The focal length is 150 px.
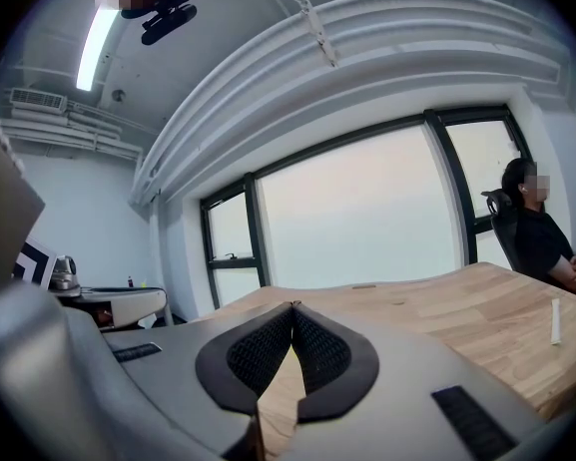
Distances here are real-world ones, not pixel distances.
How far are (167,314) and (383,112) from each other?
315.1 centimetres

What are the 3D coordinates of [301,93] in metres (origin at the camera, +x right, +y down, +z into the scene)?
(0.085, -0.927, 0.795)

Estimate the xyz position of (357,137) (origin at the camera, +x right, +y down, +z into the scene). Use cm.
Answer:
(51.9, -70.0, 94.7)

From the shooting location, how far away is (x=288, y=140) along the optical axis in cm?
99.9

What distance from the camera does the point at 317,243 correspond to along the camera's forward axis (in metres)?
1.179

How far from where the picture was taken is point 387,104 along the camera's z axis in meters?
0.653

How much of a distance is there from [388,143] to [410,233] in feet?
2.235

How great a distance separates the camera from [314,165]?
1173 millimetres

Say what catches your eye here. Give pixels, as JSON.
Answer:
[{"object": "white stick", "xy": [555, 320]}]

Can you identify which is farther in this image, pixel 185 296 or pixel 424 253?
pixel 185 296

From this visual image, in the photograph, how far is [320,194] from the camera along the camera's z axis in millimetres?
1156

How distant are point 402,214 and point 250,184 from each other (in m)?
1.317

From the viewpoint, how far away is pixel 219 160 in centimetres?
127.4

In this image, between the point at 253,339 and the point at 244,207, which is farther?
the point at 244,207

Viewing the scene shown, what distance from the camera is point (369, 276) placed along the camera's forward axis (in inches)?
38.85

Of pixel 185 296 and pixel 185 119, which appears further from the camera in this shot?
pixel 185 296

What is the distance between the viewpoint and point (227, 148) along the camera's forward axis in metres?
1.208

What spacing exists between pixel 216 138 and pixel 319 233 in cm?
119.2
